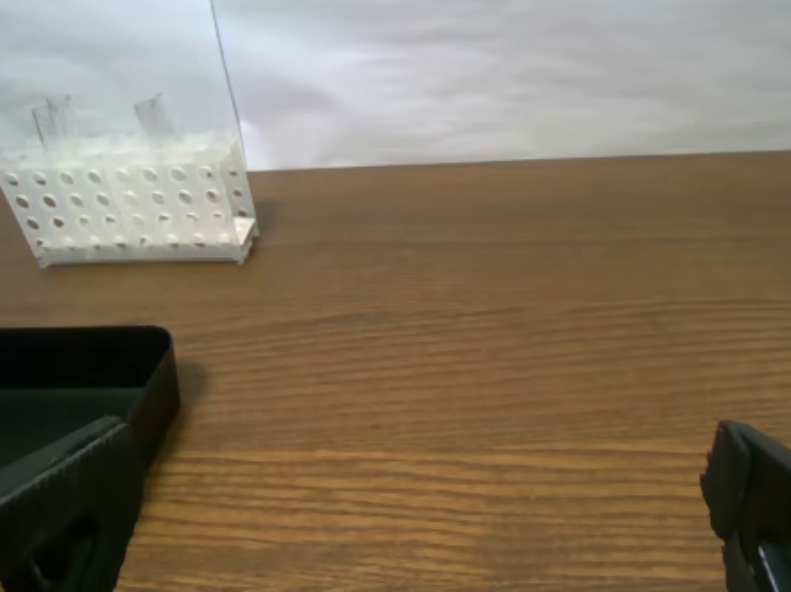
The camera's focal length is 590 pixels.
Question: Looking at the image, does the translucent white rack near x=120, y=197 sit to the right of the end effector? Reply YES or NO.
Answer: NO.

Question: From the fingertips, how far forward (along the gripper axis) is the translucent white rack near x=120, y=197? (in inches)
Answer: Roughly 13.8 inches ahead of the tips.

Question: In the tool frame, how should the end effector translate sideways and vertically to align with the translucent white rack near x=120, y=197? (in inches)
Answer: It's 9.5 inches left and 3.5 inches down in the gripper's frame.

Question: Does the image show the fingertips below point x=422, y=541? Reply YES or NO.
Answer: NO.

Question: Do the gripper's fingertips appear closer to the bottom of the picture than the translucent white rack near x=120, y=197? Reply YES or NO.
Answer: YES.

